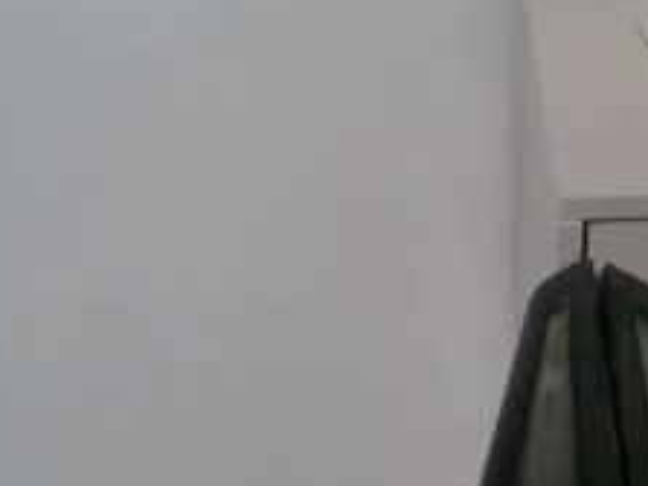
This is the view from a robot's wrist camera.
Prompt: Is the spot at pixel (x=190, y=373) less than 100 cm out from the lens?
Response: Yes

Prompt: please estimate depth for the spot at pixel (x=216, y=82)
Round it.
Response: 57 cm

Prompt: How far is the spot at pixel (x=248, y=292) located from the spot at pixel (x=373, y=333)? Round it.
Response: 9 cm

